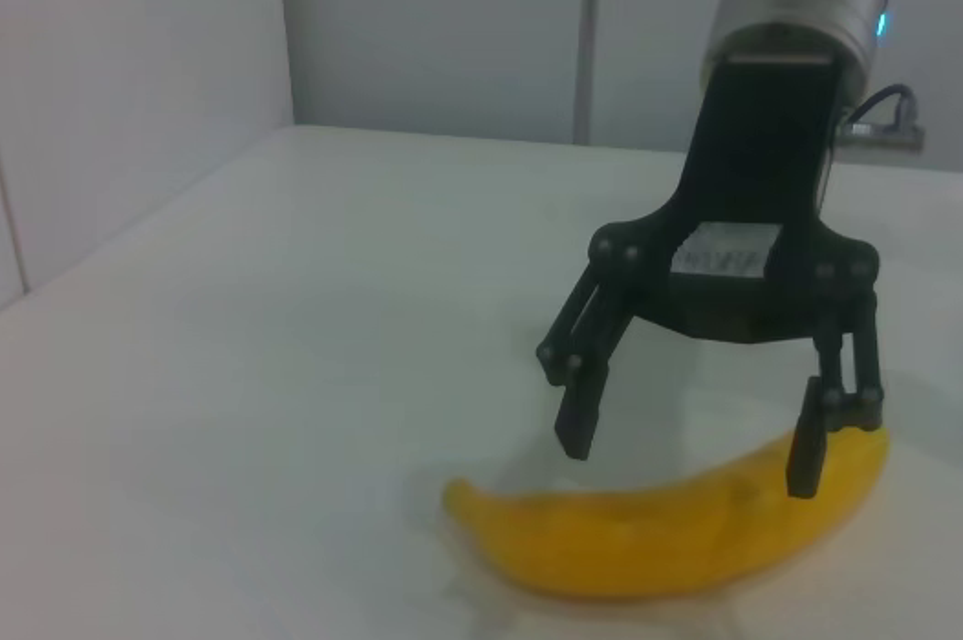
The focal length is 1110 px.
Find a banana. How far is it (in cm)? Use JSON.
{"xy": [654, 542], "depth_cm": 37.8}
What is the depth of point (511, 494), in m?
0.443
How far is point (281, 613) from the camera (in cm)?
38.5
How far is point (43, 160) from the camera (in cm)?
60.6
